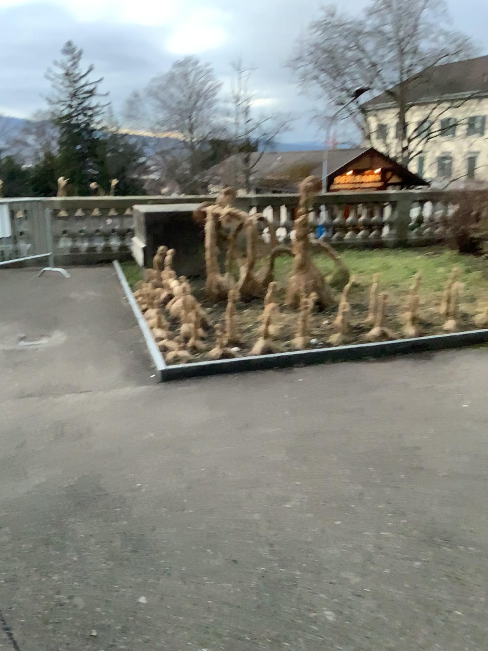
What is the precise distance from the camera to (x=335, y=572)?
6.61ft

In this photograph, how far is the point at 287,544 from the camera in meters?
2.17

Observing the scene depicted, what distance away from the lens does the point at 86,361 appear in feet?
13.9

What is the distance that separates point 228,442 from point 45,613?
1333 millimetres

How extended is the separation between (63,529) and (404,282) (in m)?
3.67

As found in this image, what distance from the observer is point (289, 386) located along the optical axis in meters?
3.73

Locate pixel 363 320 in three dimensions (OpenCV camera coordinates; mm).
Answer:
(1071, 18, 4805)

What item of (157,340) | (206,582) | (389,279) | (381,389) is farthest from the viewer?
(389,279)

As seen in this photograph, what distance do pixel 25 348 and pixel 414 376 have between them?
10.1ft

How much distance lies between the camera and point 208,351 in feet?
14.0

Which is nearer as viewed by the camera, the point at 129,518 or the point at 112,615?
the point at 112,615

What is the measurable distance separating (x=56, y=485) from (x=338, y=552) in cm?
134

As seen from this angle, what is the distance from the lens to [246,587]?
194cm

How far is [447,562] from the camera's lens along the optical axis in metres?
2.07

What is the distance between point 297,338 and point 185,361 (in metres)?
1.02

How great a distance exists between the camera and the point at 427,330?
4.76m

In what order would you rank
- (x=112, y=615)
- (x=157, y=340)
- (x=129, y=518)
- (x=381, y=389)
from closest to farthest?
(x=112, y=615) → (x=129, y=518) → (x=381, y=389) → (x=157, y=340)

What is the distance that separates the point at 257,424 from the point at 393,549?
3.98ft

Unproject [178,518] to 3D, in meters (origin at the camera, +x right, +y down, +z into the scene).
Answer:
(-0.28, 0.86, 2.32)

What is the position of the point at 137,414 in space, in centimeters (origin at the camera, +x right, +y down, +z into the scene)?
(-65, 59, 331)

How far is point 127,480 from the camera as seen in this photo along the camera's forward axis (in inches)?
103

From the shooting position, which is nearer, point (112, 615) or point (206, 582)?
point (112, 615)

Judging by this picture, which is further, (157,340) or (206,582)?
(157,340)
